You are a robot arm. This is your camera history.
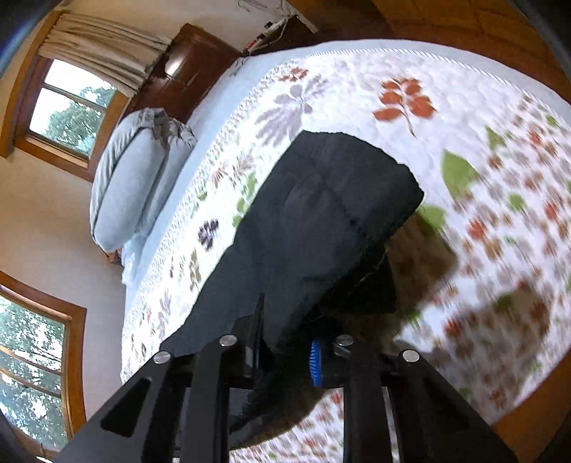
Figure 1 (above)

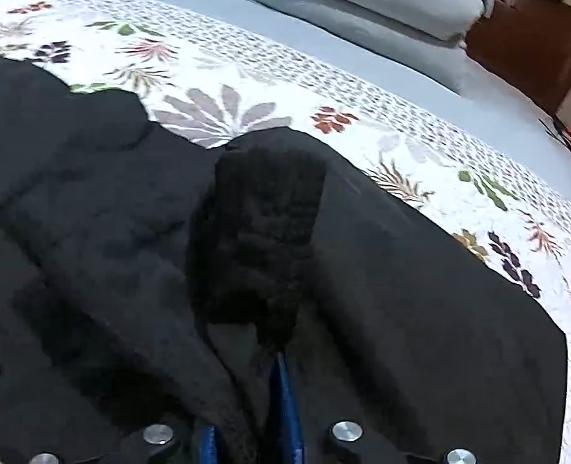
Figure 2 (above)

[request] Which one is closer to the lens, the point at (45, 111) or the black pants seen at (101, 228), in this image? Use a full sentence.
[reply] Between the point at (45, 111) and the black pants seen at (101, 228), the one more in the foreground is the black pants seen at (101, 228).
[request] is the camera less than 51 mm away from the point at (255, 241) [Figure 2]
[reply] No
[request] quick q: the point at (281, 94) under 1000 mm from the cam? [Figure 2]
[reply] Yes
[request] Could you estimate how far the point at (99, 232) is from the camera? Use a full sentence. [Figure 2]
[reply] In camera coordinates, the point at (99, 232) has a depth of 163 mm.
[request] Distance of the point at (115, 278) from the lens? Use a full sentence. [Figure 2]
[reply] The scene depth at the point at (115, 278) is 140 mm.
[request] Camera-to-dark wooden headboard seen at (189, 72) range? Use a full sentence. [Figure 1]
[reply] The estimated depth of the dark wooden headboard seen at (189, 72) from the camera is 1269 mm.
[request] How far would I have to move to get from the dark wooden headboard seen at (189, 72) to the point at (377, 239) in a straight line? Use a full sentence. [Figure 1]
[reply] As the crow flies, the dark wooden headboard seen at (189, 72) to the point at (377, 239) is 2021 mm.
